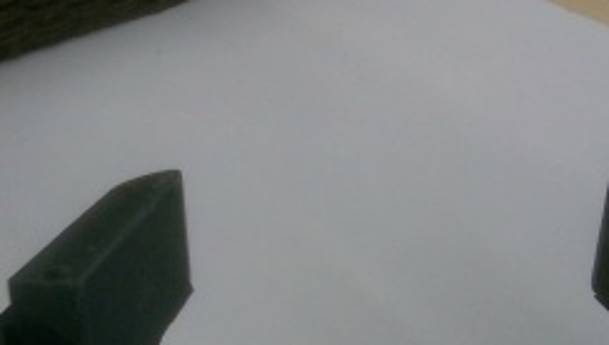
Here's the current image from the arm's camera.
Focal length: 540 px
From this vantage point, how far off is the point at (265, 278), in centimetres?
about 24 cm
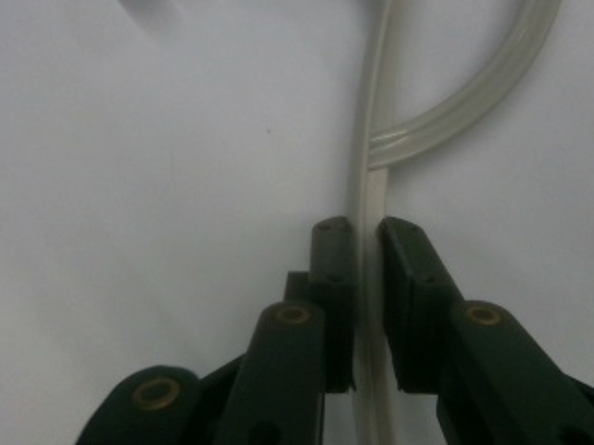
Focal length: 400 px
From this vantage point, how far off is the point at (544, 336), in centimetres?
about 10 cm
